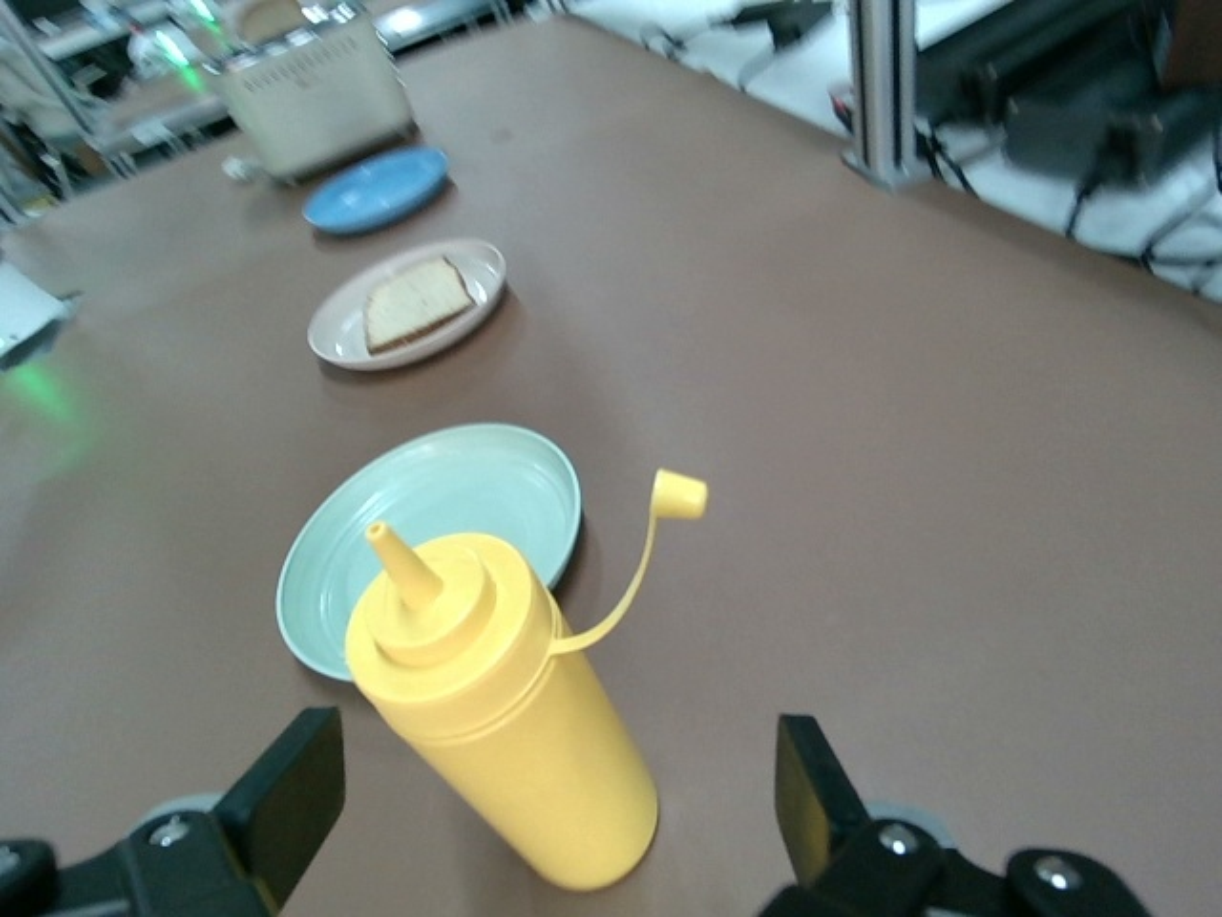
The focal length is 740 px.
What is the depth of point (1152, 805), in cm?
27.6
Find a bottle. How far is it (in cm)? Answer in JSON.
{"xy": [468, 660], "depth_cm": 20.2}
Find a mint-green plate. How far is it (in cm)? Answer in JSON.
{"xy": [493, 478], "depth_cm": 49.7}
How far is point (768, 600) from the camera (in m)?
0.39
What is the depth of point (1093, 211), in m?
0.55
